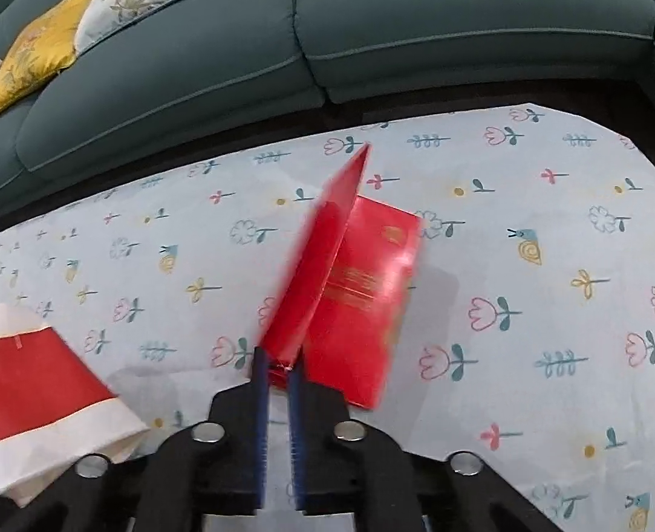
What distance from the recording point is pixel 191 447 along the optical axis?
69mm

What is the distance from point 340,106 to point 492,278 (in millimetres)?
577

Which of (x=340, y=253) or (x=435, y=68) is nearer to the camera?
(x=340, y=253)

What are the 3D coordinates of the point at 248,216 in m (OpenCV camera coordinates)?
(-0.044, -0.028, 0.208)

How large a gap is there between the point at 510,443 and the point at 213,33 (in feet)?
2.11

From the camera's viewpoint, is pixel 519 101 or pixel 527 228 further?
pixel 519 101

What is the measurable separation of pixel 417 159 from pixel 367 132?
0.126ft

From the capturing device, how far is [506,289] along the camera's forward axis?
152mm

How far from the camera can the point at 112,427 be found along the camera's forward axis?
123 mm

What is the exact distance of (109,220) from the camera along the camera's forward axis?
243 millimetres

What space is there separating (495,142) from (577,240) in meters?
0.07

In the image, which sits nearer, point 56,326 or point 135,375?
point 135,375

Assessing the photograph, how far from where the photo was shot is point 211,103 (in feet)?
1.88

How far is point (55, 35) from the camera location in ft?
2.09

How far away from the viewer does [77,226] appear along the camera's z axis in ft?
0.83

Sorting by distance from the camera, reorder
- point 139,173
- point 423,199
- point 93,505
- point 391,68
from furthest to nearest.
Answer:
point 139,173
point 391,68
point 423,199
point 93,505

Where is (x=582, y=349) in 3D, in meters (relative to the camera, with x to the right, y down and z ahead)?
(0.109, 0.034, 0.129)

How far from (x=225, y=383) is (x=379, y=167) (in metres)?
0.14

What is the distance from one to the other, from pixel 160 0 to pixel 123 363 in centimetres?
74.8

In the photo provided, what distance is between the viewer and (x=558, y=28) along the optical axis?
434 millimetres

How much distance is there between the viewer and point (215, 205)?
0.22 m

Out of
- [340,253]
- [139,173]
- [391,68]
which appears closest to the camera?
[340,253]

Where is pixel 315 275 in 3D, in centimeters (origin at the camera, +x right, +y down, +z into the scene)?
(-0.4, 0.3, 13.5)
